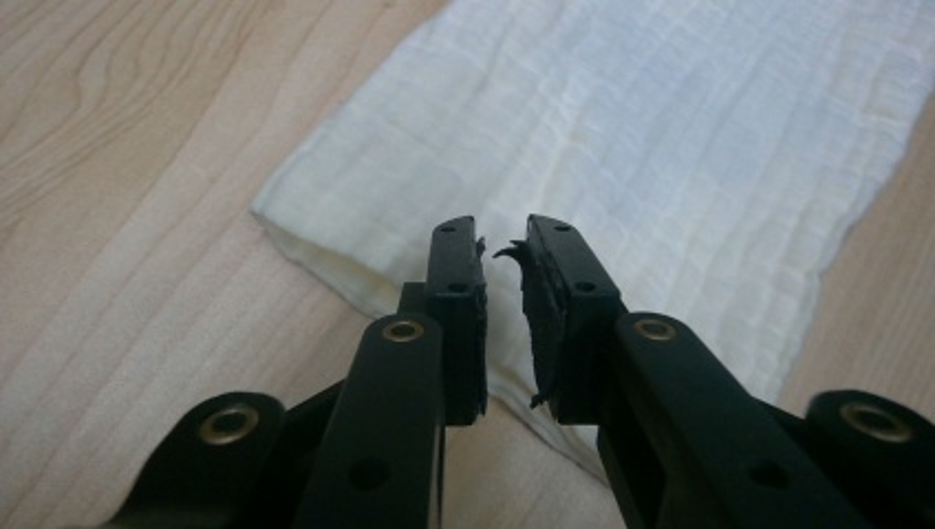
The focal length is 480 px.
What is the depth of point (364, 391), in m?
0.062
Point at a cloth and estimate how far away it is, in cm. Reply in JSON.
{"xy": [693, 126], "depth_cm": 15.4}
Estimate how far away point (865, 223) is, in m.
0.151
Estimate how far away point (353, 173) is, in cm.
13.8
